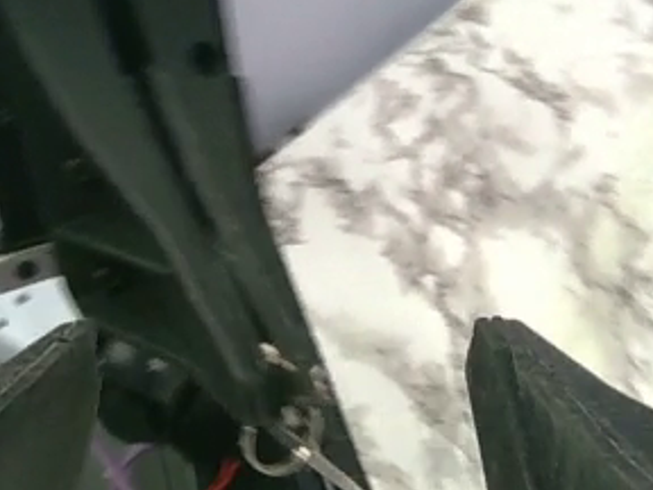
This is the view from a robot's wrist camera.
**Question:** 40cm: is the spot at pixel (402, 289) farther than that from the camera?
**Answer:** Yes.

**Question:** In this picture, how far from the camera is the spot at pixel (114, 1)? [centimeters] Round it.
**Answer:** 20cm.

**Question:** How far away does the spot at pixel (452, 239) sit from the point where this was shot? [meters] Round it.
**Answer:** 0.59m.

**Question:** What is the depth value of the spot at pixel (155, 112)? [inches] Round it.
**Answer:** 8in.

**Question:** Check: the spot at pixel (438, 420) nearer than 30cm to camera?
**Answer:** No.

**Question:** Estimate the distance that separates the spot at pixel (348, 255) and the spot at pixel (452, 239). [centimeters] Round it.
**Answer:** 9cm.

